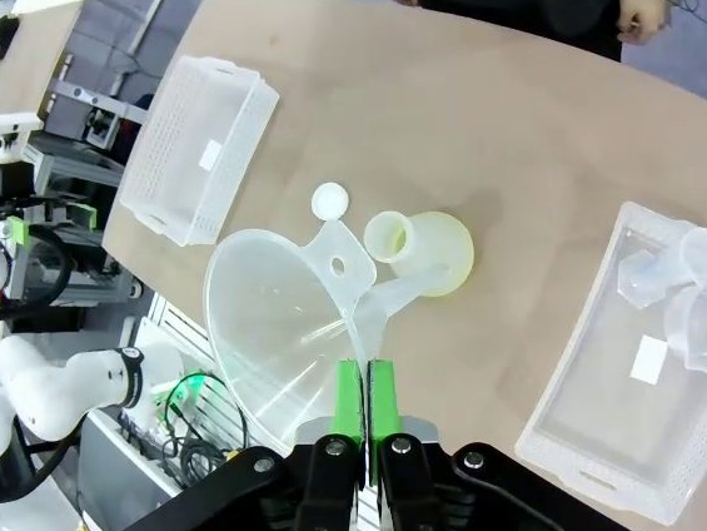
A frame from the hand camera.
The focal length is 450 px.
The camera is separated from the flask at (421, 248) by 425 mm.
Of the funnel at (274, 329) and point (319, 482), the shallower in depth is point (319, 482).
The segment joining the funnel at (274, 329) and the flask at (421, 248) has a length of 258 mm.
Of the two, point (602, 209) and point (21, 89), the farther is point (21, 89).
